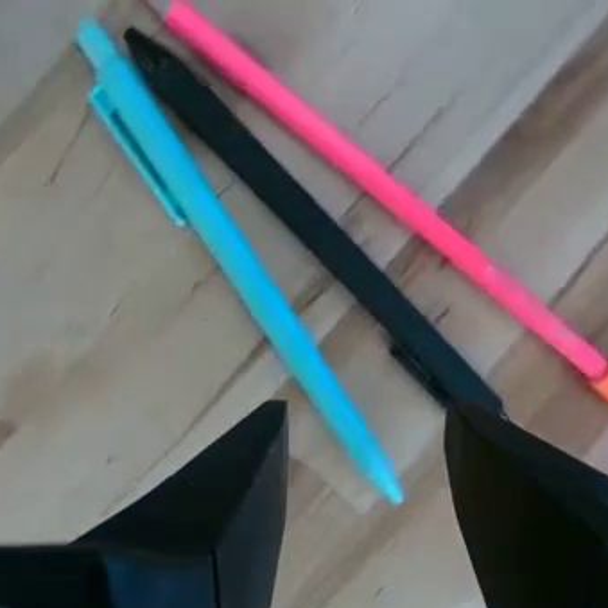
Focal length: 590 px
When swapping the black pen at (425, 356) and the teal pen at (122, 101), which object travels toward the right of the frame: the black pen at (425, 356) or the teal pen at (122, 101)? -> the teal pen
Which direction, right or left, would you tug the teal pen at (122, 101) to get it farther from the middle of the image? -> left
